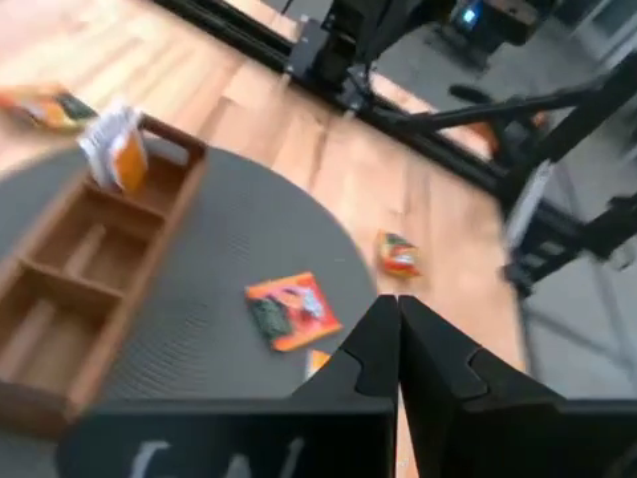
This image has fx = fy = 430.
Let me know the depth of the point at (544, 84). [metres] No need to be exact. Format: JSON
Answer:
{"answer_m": 4.24}
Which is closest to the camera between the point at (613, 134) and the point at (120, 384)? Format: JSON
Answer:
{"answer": "point at (120, 384)"}
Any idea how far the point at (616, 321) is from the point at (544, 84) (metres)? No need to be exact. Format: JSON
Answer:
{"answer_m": 2.90}
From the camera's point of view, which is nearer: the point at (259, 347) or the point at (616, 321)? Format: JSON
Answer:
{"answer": "point at (259, 347)"}
